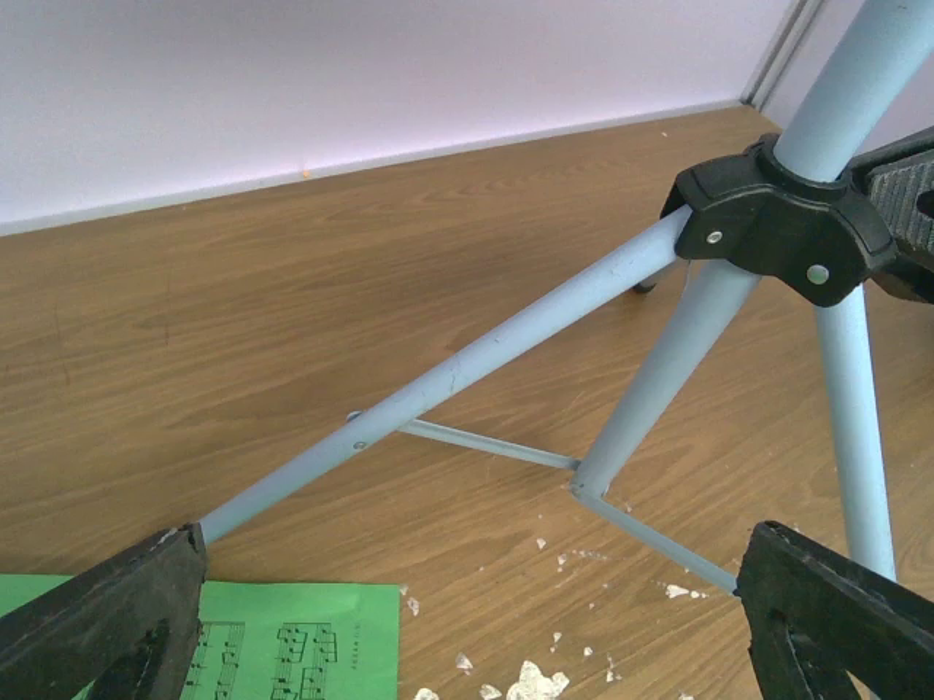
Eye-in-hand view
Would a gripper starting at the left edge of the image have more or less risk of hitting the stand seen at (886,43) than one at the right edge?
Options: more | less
less
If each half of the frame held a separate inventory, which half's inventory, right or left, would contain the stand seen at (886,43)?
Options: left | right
right
